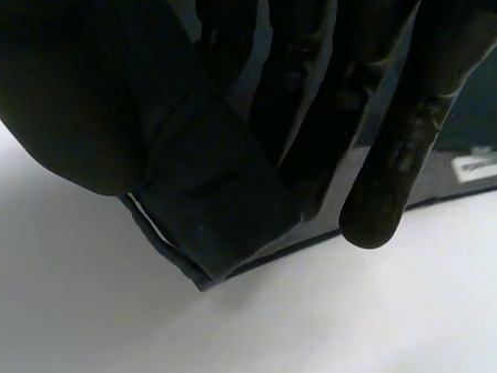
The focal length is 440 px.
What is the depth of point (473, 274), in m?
0.269
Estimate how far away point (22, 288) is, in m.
0.162
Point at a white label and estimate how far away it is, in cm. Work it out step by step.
Pixel: (485, 167)
Opposite edges: (483, 148), (490, 177)
Span in the image = √((490 - 483)² + (177 - 148)²) = 30 px
True span ≈ 2.0 cm
Depth = focal length × true span / span in the image = 440 × 2.0 / 30 = 29.3 cm
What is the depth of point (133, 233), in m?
0.183
